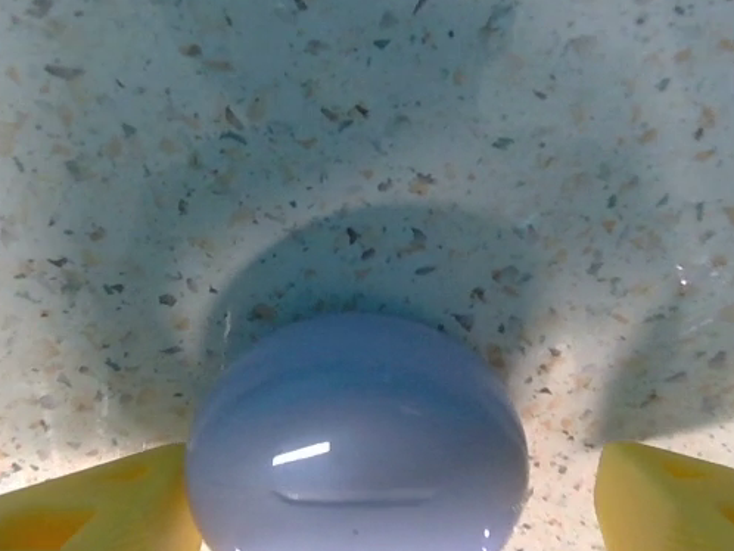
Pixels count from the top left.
<question>Give me the depth of the surface at <462, 435>.</question>
<answer>Roughly 7.4 cm.</answer>
<question>how far is it the surface at <721, 454> to the surface at <136, 430></question>
<answer>Roughly 10.0 cm.</answer>
<question>How far does the surface at <64, 439> sit from the surface at <470, 19>?</question>
<answer>Roughly 9.2 cm.</answer>
<question>Depth to the surface at <658, 270>, please.</question>
<answer>Roughly 8.2 cm.</answer>
<question>Checking: how far is the surface at <690, 234> from my camera right now?</question>
<answer>Roughly 7.9 cm.</answer>
